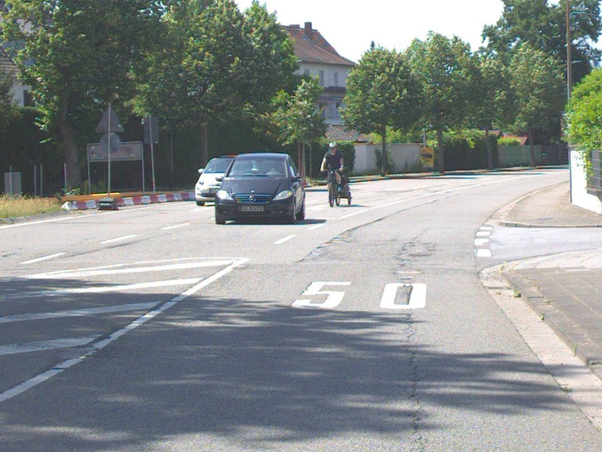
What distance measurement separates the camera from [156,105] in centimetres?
7857

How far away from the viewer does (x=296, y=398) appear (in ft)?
39.8

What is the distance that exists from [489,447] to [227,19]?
70450 millimetres

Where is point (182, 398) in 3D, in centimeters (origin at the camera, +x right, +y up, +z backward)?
(-78, -112, -1220)

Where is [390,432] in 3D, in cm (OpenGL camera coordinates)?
(51, -118, -1068)

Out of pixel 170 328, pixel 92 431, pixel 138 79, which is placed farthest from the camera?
pixel 138 79

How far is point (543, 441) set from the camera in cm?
1037

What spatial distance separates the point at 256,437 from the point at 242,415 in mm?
828

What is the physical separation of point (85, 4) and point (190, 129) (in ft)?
43.8

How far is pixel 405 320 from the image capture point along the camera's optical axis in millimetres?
18123

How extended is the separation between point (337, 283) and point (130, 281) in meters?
2.65

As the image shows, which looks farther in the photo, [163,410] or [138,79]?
[138,79]

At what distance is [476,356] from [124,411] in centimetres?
421

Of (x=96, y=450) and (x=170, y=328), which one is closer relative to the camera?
(x=96, y=450)

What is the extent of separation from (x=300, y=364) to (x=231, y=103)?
64.2 m

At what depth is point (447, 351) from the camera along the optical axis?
49.9ft

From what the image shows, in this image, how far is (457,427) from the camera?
11036mm

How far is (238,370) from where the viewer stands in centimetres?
1372

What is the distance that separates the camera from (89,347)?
50.5ft

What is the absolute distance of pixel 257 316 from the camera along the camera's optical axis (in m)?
18.8

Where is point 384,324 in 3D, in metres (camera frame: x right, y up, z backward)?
(0.79, -0.94, -17.69)

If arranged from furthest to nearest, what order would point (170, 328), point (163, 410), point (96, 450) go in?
point (170, 328)
point (163, 410)
point (96, 450)
